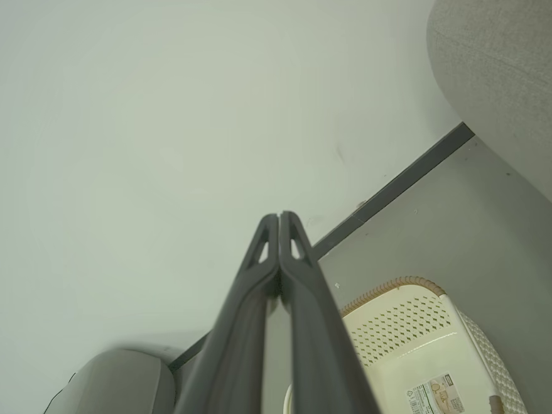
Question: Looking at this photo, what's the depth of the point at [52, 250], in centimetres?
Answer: 76.8 centimetres

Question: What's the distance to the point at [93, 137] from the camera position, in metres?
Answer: 0.566 metres

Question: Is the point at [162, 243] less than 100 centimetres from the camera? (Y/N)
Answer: Y

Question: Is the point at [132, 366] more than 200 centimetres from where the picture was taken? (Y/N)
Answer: N

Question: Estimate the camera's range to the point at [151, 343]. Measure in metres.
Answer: 1.114 metres

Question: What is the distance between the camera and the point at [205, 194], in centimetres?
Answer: 67.4 centimetres

